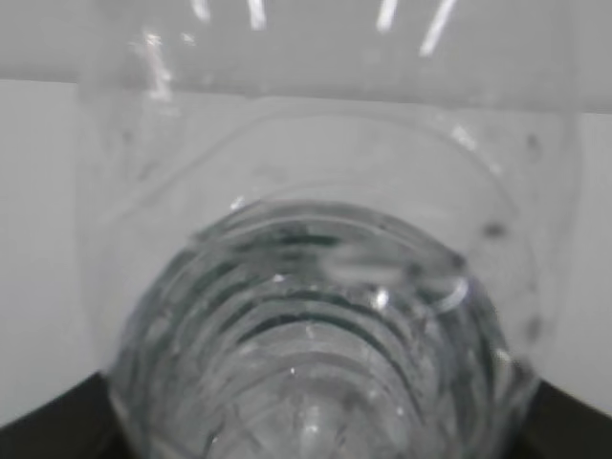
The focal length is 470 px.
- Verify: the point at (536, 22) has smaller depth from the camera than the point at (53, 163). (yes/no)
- no
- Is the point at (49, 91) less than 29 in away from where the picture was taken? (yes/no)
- yes
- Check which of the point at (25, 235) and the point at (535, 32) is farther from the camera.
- the point at (535, 32)
